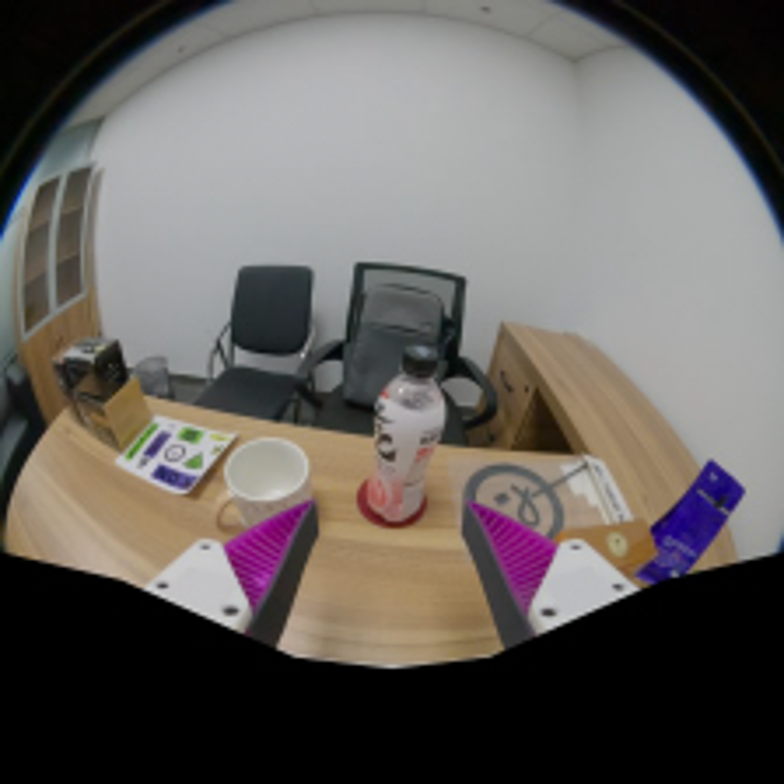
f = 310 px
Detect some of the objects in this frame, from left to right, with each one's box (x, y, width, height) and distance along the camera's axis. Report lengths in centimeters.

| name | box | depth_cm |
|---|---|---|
| white sticker sheet | [116, 416, 118, 78] | 36.8 |
| gray trash bin | [133, 357, 42, 42] | 139.2 |
| black office chair | [196, 266, 119, 154] | 122.8 |
| white mug | [217, 438, 95, 90] | 33.5 |
| black office chair | [298, 262, 199, 182] | 97.9 |
| pink plastic bottle | [368, 346, 76, 179] | 26.4 |
| wooden cabinet | [469, 326, 105, 129] | 85.8 |

